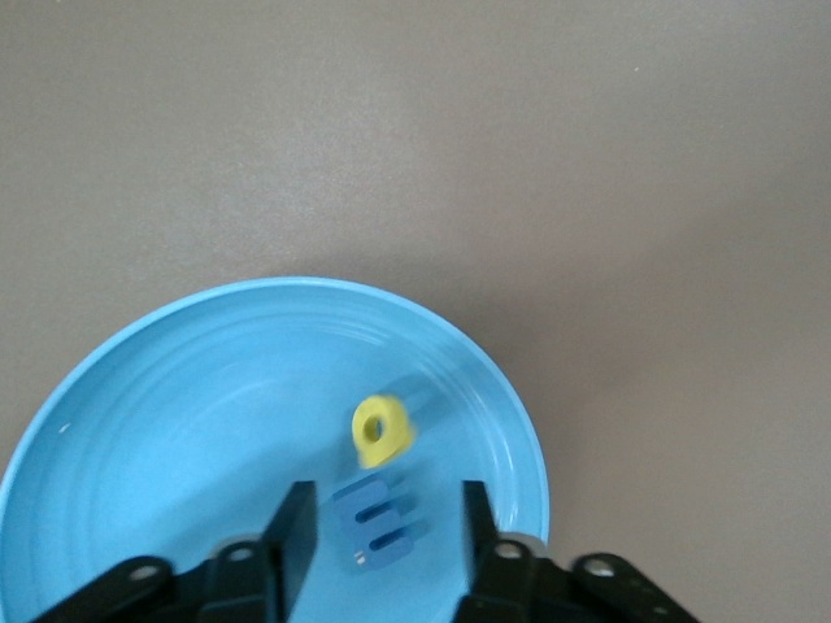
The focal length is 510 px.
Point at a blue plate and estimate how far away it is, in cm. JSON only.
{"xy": [165, 451], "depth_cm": 18.9}
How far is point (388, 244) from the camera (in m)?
0.208
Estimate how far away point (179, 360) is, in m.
0.184
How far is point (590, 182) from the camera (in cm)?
22.6
